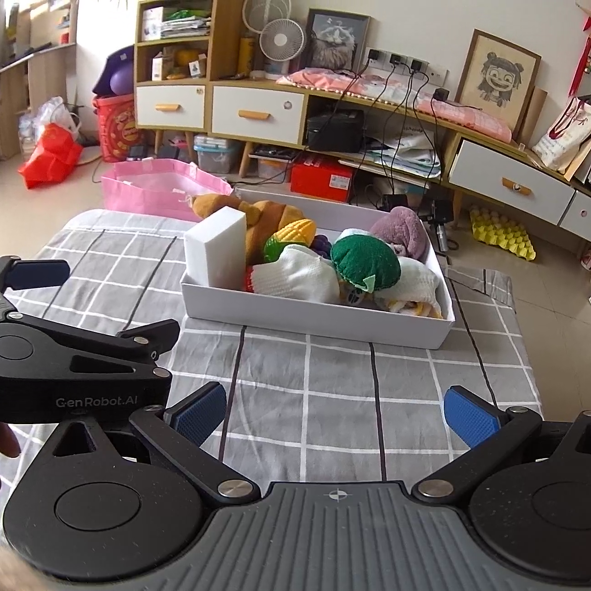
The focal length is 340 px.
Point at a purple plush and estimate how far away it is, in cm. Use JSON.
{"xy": [400, 228], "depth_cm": 42.9}
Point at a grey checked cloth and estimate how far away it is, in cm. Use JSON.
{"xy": [319, 409], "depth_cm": 28.6}
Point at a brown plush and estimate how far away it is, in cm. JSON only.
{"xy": [266, 218], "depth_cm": 38.6}
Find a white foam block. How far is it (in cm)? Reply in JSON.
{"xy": [213, 242], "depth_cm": 28.5}
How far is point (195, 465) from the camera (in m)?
0.061
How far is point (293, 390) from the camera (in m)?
0.294
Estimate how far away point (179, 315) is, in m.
0.327
